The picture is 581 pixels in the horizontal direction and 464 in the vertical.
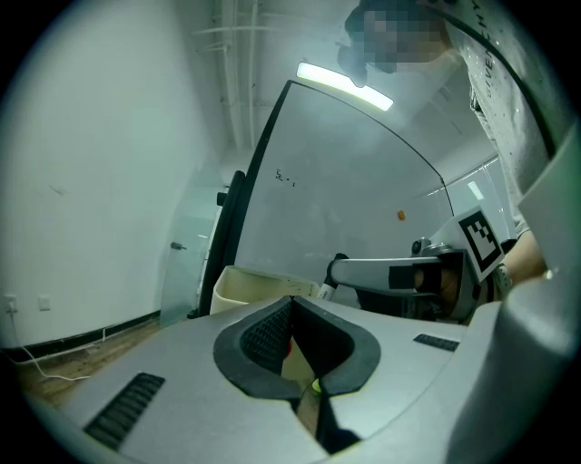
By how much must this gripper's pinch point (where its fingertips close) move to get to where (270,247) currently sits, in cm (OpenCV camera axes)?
(-4.3, -2.5, 12.1)

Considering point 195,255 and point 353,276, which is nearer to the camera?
point 353,276

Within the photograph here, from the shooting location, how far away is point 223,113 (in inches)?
75.48

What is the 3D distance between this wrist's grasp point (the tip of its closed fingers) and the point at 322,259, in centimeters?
15.3

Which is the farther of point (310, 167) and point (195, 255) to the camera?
point (195, 255)

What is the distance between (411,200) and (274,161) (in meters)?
0.515

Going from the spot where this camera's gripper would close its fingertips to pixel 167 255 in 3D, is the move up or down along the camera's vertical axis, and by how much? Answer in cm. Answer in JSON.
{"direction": "down", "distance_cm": 25.2}

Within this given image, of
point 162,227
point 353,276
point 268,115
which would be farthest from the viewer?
point 268,115

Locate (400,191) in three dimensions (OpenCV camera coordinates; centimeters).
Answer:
(39.1, -14.2, 40.0)

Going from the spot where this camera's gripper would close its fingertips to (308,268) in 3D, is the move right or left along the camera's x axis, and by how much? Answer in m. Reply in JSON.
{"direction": "right", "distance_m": 0.024}

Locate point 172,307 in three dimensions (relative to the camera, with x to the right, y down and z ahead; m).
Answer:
(-1.704, 1.109, 1.474)

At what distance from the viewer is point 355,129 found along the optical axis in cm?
41.3

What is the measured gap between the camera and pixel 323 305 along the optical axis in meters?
0.090

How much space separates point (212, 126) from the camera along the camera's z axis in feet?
5.841

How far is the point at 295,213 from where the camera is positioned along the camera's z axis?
0.259 metres

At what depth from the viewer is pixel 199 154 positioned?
5.576ft

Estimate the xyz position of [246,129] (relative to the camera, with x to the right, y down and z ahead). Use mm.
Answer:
(-865, -2024, 2264)

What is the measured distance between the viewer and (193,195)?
5.933 feet

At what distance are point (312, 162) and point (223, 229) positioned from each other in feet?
0.806

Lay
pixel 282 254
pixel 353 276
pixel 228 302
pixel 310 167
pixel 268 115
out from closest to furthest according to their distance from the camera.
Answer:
1. pixel 228 302
2. pixel 353 276
3. pixel 282 254
4. pixel 310 167
5. pixel 268 115

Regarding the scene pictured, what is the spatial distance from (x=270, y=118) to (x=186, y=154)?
1906mm

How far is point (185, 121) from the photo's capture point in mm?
1202

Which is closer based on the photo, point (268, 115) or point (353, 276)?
point (353, 276)

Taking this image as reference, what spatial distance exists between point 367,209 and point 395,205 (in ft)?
0.484

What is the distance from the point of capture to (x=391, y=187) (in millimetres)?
385

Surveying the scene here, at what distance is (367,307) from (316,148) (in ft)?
1.177

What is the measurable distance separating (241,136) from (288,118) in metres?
2.768
